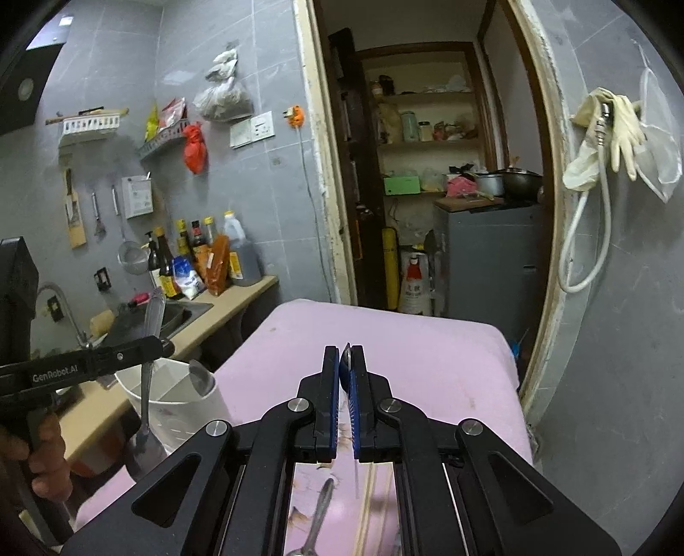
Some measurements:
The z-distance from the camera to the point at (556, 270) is 0.598 metres.
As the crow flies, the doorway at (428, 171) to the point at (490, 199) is 0.934 metres.
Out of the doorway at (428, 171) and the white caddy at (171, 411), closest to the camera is the white caddy.
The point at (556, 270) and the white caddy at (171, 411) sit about 0.934 metres from each other.
